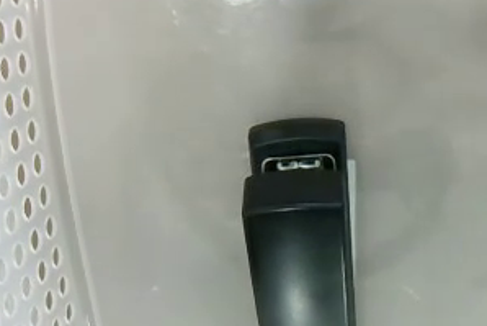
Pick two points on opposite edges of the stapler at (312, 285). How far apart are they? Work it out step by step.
True span ≈ 2.9 cm
Opposite edges: (252, 290), (353, 283)
Apparent span = √((353 - 252)² + (290 - 283)²) = 101 px
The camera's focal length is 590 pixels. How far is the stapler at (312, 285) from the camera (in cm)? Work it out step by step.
Depth = focal length · true span / apparent span = 590 · 2.9 / 101 = 16.9 cm
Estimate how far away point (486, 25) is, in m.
0.189
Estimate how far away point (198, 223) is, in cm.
21.2
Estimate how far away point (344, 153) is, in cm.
18.4
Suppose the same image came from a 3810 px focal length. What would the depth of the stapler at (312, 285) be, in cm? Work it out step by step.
Depth = focal length · true span / apparent span = 3810 · 2.9 / 101 = 109.4 cm
